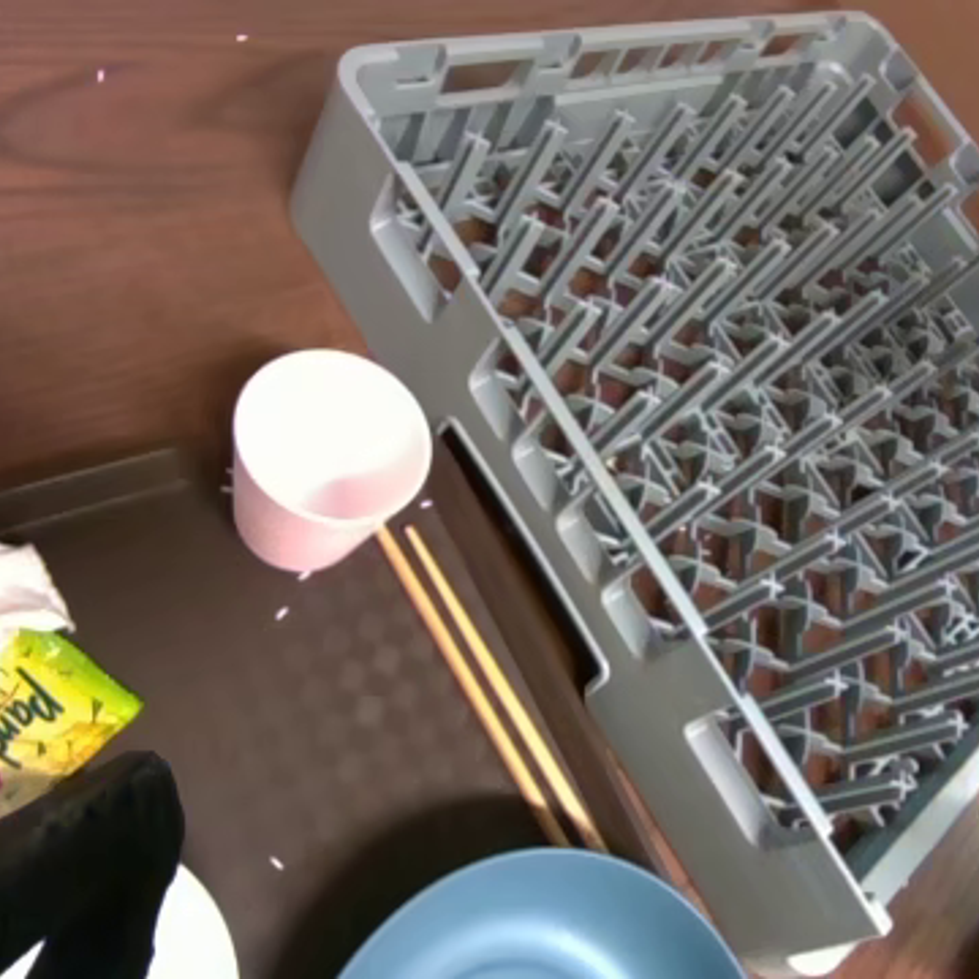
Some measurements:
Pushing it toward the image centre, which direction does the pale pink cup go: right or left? Right
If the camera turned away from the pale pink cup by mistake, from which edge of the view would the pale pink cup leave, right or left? Left
